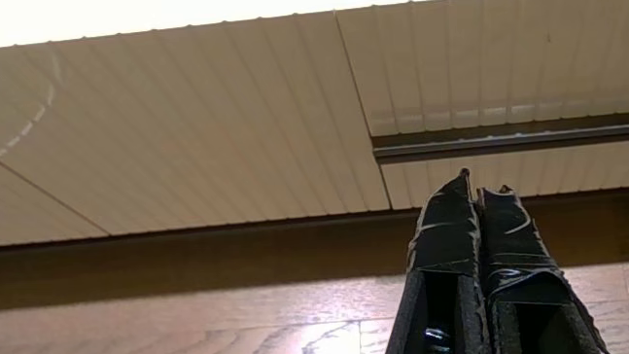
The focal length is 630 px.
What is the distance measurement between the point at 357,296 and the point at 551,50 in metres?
0.408

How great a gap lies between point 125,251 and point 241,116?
0.409 m

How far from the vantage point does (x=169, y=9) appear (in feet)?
1.380

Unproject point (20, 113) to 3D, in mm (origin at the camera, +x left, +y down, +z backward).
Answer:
(214, -46, -511)

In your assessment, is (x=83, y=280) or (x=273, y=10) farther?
(x=83, y=280)

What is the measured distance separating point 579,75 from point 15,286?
0.747 m

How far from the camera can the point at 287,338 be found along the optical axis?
0.742m

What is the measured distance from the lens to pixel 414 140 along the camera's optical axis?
52.1 centimetres

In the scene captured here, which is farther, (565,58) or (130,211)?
(130,211)

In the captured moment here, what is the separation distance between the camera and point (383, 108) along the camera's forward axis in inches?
19.38

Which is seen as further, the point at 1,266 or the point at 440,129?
the point at 1,266

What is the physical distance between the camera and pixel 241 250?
2.636 ft

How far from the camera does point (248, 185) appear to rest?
619mm

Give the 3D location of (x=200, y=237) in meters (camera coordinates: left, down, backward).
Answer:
(0.138, 0.078, -0.824)

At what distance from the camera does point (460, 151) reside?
528mm

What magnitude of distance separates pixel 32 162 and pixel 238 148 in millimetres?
180

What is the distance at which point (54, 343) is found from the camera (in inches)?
32.28

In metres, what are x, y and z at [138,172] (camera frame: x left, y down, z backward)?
(0.153, -0.003, -0.597)

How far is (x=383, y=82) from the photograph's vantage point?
46.1cm

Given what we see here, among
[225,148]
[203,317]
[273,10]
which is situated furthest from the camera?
[203,317]

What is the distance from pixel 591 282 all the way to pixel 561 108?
0.809ft

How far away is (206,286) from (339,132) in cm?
35.4

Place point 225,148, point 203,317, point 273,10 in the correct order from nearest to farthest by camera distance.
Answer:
point 273,10
point 225,148
point 203,317
